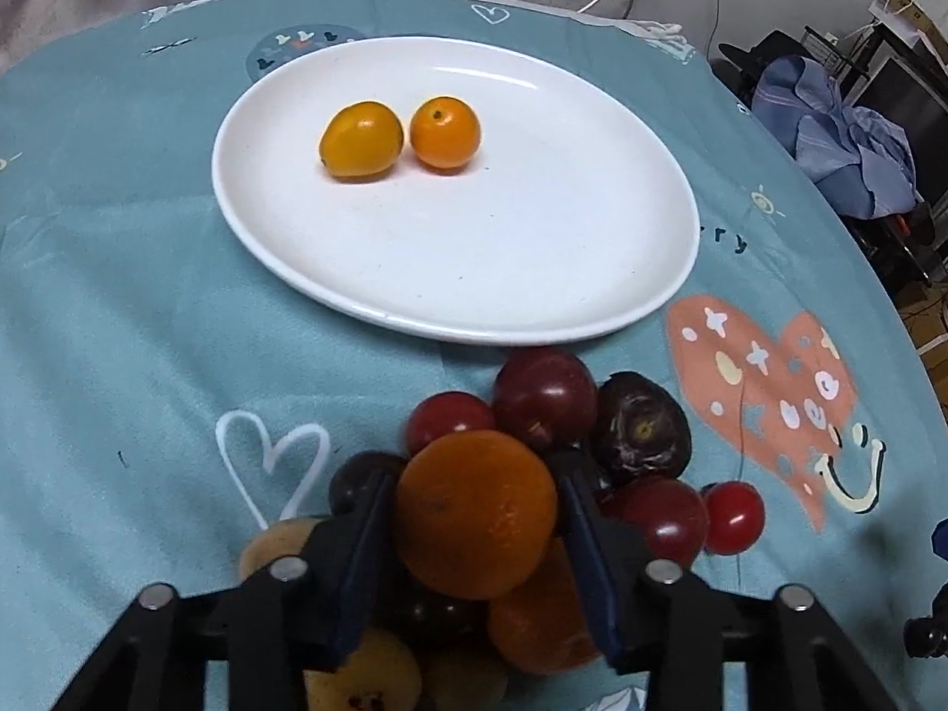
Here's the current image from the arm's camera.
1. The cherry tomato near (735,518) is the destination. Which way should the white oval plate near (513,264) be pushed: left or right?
right
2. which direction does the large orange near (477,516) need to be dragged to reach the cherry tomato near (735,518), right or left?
right
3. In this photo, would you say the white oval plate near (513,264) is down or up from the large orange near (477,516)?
up
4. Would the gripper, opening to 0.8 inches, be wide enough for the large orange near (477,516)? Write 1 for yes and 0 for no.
0
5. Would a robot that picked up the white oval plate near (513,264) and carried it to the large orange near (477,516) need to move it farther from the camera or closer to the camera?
closer
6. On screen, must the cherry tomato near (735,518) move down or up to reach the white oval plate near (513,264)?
up
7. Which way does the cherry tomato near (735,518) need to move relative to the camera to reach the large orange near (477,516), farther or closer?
closer
